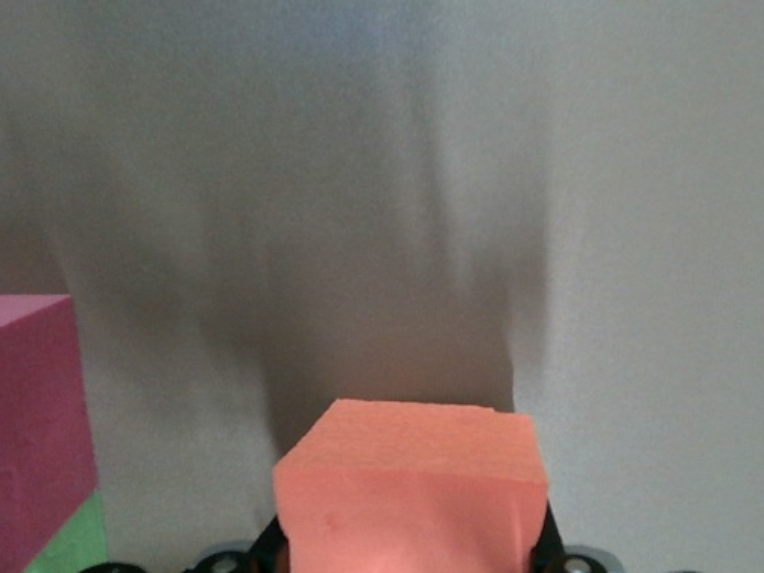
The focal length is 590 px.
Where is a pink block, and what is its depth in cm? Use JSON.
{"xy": [18, 426], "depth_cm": 13.8}
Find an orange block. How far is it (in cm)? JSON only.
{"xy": [412, 526], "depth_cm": 12.9}
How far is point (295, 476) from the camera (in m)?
0.127
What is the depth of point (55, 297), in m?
0.158
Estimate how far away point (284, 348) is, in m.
0.172
